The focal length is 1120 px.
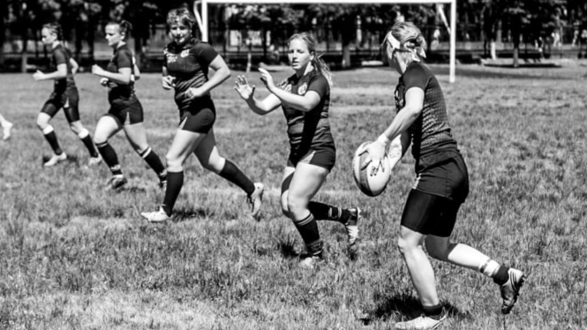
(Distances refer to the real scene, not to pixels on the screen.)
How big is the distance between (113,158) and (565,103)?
1348 centimetres

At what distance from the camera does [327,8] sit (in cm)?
4961

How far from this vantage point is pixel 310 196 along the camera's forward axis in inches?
337

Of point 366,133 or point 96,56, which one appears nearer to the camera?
point 366,133

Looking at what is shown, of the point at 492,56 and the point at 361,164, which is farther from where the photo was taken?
the point at 492,56

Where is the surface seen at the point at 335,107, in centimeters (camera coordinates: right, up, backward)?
(97, 132, -2538)

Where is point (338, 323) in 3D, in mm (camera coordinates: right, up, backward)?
(273, -959, -6760)

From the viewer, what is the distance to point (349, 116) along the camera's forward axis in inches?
880

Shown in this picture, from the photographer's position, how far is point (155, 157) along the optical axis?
1265cm

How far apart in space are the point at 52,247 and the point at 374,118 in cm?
1278

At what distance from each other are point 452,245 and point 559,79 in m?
32.5

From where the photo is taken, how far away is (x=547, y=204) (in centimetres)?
1090

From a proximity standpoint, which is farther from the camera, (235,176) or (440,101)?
(235,176)

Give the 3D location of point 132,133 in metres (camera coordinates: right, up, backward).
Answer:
(-1.85, 0.36, -12.85)

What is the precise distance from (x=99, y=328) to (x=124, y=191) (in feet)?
19.8

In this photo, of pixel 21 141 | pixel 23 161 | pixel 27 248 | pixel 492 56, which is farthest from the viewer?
pixel 492 56

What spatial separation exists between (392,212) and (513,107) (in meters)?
13.6

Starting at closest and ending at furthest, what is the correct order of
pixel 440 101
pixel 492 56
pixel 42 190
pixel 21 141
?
pixel 440 101 → pixel 42 190 → pixel 21 141 → pixel 492 56

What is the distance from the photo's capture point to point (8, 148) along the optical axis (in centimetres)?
1740

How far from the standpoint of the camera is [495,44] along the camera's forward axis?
209 ft

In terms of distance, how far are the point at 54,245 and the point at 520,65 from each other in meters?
50.9

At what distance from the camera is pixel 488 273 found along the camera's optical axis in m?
6.73

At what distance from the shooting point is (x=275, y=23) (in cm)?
5169
